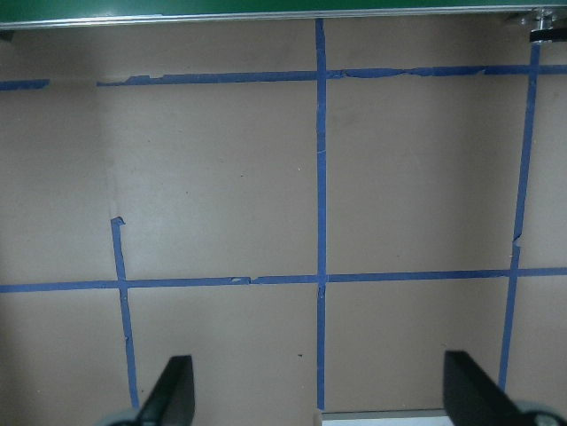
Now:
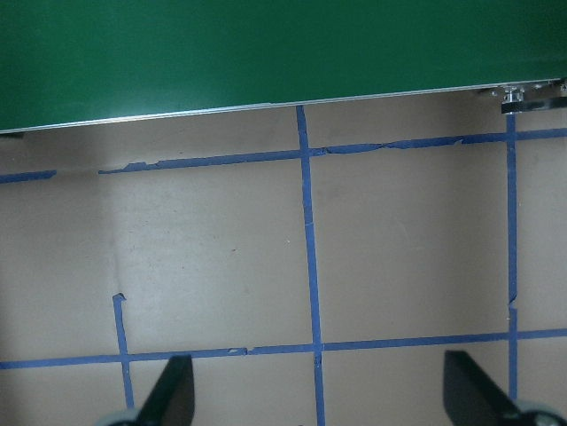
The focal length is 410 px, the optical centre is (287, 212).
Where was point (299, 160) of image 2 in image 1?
[315, 82]
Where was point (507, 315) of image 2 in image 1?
[510, 252]
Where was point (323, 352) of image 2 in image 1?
[327, 284]
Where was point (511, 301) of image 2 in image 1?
[516, 238]
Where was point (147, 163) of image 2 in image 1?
[151, 77]
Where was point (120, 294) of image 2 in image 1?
[119, 217]
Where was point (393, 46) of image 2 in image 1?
out of view
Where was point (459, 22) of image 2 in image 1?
out of view
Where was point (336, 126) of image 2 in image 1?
[356, 47]
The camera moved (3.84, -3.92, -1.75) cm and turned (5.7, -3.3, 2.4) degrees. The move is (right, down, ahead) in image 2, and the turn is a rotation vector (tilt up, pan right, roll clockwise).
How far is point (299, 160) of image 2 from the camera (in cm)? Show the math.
In image 1: (315, 82)
Lens distortion: small
Without the rotation = (315, 82) rotated by (-5.7, 3.3, -2.4) degrees = (333, 124)
Disparity in y = 124 - 160 = -36 px
Pixels from centre = 124 - 212 = -88 px
Depth = (focal length * move down - pixels from centre * move ahead) / disparity = (410 * (-3.92) - (-88) * (-1.75)) / (-36) = (-1607.2 - 154) / (-36) = -1761.2 / (-36) = 48.9 cm
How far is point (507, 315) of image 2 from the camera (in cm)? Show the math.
In image 1: (510, 252)
Lens distortion: small
Without the rotation = (510, 252) rotated by (-5.7, 3.3, -2.4) degrees = (548, 285)
Disparity in x = 548 - 507 = 41 px
Pixels from centre = 548 - 287 = 261 px
Depth = (focal length * move right - pixels from centre * move ahead) / disparity = (410 * 3.84 - 261 * (-1.75)) / 41 = (1574.4 - (-456.75)) / 41 = 2031.15 / 41 = 49.5 cm
